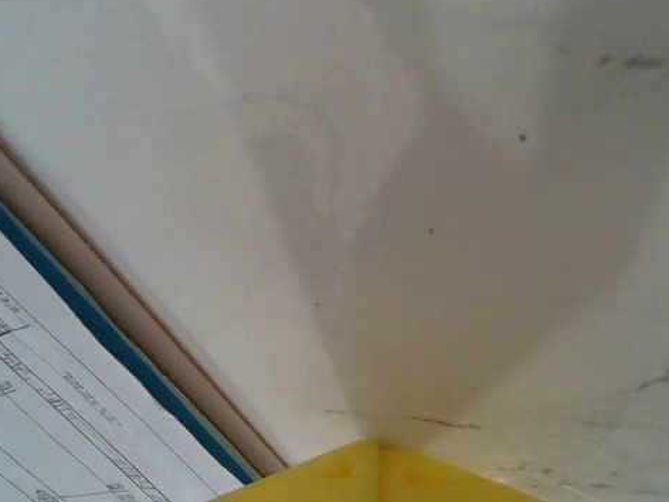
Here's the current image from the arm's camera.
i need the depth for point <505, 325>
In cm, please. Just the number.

6.4

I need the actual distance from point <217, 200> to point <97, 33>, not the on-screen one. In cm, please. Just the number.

2.3

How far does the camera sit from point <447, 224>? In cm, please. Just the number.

5.9

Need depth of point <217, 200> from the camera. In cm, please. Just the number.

7.1

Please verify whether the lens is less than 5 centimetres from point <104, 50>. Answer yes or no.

no

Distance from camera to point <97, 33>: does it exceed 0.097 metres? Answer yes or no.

no

